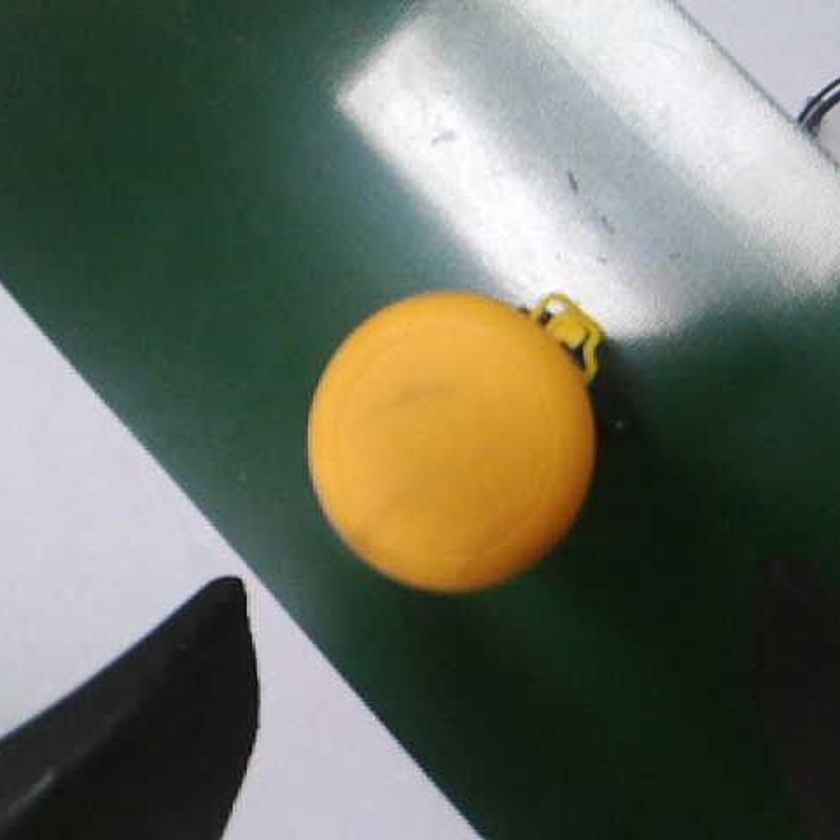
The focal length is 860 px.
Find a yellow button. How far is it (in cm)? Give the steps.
Location: (454, 436)
Opposite edges: (347, 338), (554, 545)
Span in the image = √((554 - 347)² + (545 - 338)²) = 293 px
Actual span ≈ 3.9 cm
Distance = focal length × actual span / span in the image = 860 × 3.9 / 293 = 11.4 cm
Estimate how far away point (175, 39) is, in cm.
19.3
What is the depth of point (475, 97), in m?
0.18
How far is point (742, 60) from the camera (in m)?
0.24
